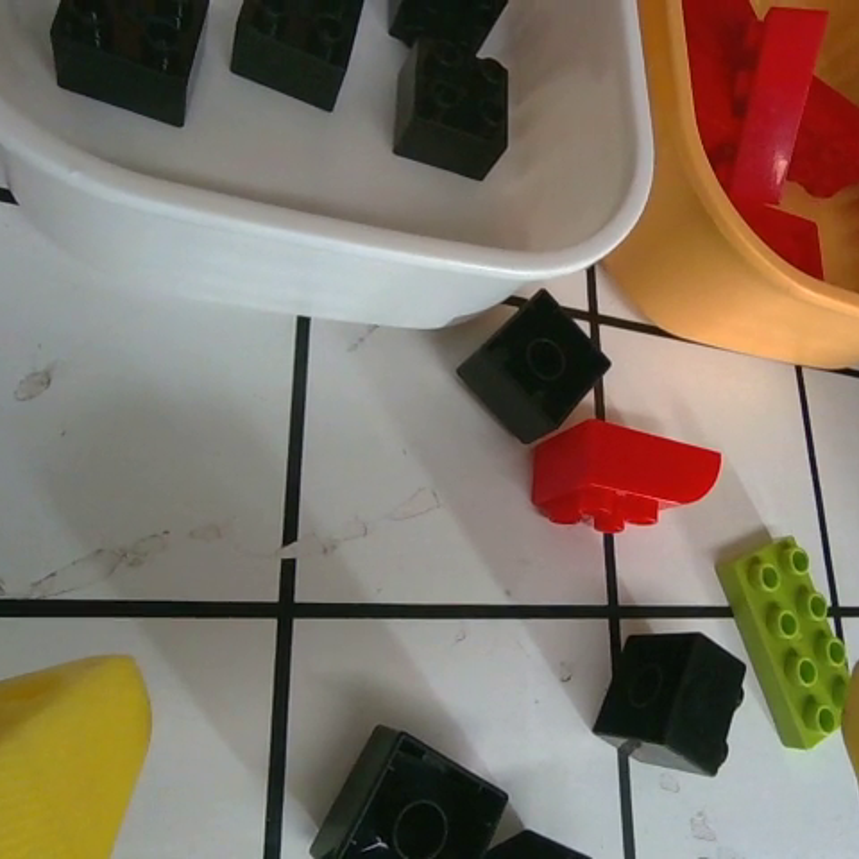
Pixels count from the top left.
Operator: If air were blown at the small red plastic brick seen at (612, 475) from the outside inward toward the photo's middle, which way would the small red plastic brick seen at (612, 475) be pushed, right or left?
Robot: left
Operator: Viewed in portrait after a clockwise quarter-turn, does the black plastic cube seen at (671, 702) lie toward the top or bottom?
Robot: bottom
